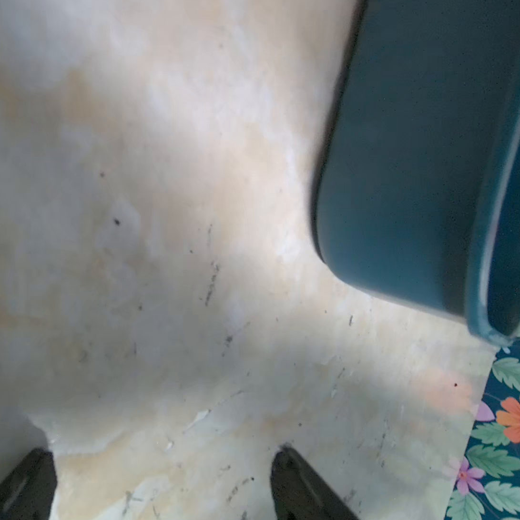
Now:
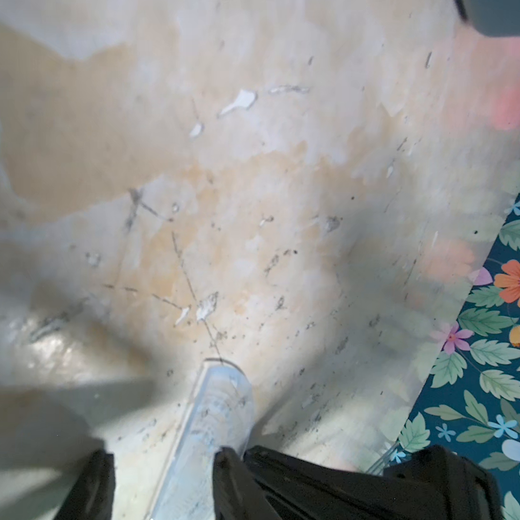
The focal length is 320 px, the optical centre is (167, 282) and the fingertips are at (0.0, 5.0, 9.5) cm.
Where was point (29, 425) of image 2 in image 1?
out of view
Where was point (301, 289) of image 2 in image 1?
[263, 500]
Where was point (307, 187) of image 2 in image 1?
[257, 436]
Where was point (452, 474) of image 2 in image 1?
out of view
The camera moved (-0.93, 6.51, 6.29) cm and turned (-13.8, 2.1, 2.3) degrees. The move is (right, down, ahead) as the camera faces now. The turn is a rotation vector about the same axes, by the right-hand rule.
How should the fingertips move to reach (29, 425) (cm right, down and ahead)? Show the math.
In image 1: out of view, so can't triangulate
Estimated depth: about 7.7 cm
Right of the camera: about -3.3 cm
Down from the camera: about 3.2 cm
From the fingertips = (right, down, depth) - fingertips = (-3.3, 3.2, 7.7) - (0.0, 5.0, 9.5) = (-3.3, -1.8, -1.8) cm
Is that point where the fingertips would close? no
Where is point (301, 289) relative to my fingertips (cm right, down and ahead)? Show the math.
In image 1: (263, 500)
Lens distortion: small, but non-square pixels can throw off triangulation
Estimated depth: about 14.4 cm
Right of the camera = (x - centre x) * depth / focal length = (301 - 167) * 14.4 / 320 = 6.0 cm
Down from the camera = (y - centre y) * depth / focal length = (289 - 282) * 14.4 / 320 = 0.3 cm
From the fingertips = (right, down, depth) - fingertips = (6.0, 0.3, 14.4) - (0.0, 5.0, 9.5) = (6.0, -4.7, 4.9) cm
Is that point where the fingertips would close? no
